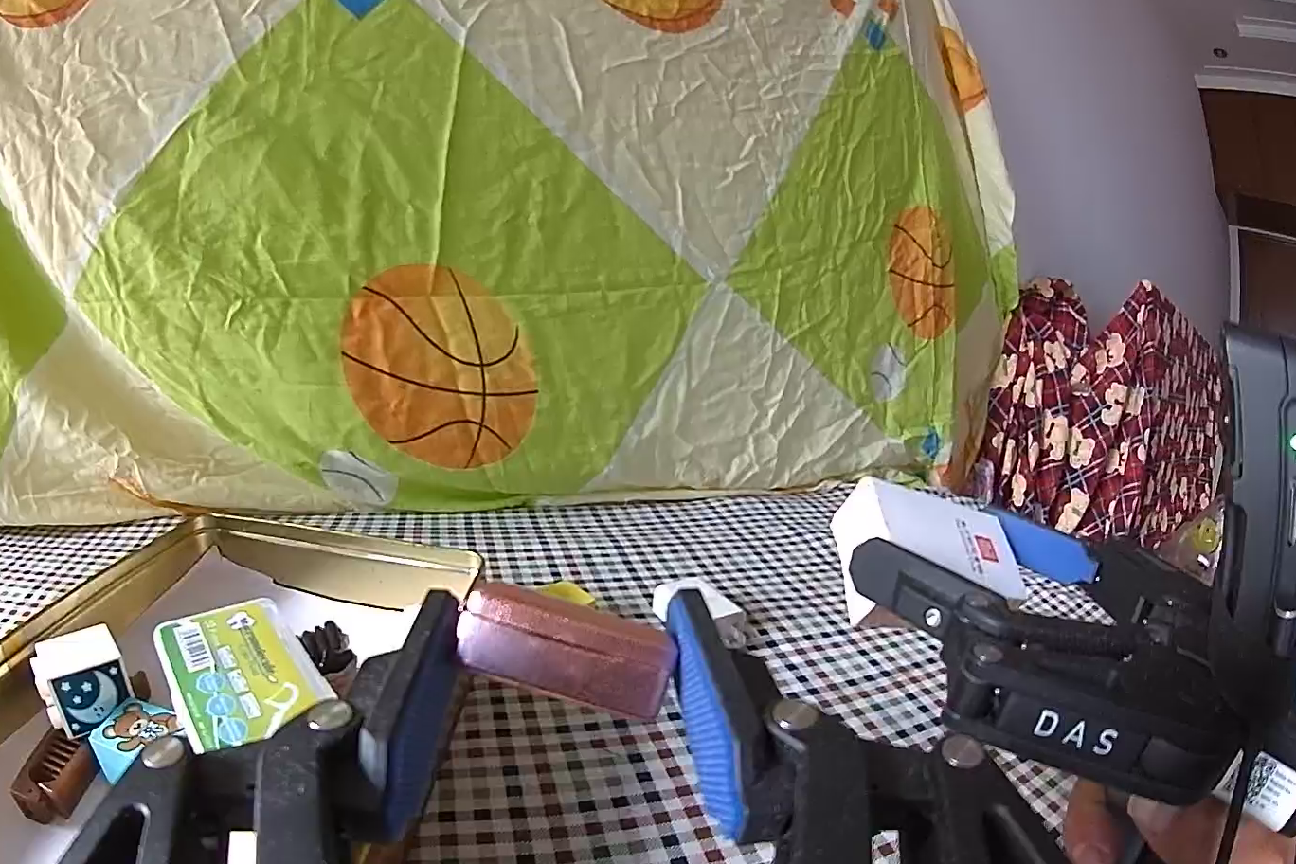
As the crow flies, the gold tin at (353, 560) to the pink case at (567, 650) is 24.8 centimeters.
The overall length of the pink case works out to 4.1 centimeters.
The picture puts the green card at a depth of 15.8 centimeters.
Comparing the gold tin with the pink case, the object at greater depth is the gold tin.
